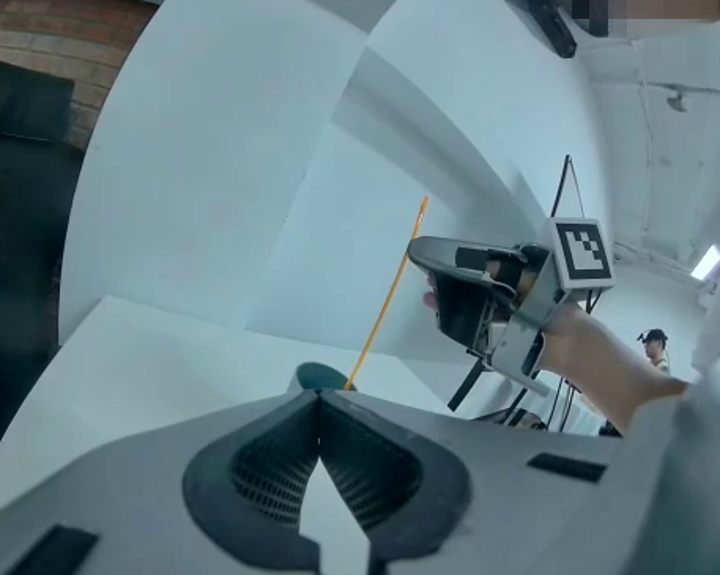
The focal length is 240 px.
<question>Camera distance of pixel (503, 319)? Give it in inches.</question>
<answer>9.0 in</answer>
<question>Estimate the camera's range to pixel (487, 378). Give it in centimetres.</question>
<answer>182.1 cm</answer>
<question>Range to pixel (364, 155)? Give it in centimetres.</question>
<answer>65.9 cm</answer>
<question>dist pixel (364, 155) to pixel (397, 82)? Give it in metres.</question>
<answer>0.223 m</answer>
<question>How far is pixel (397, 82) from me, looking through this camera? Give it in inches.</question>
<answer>20.1 in</answer>
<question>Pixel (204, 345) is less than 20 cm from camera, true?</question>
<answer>no</answer>
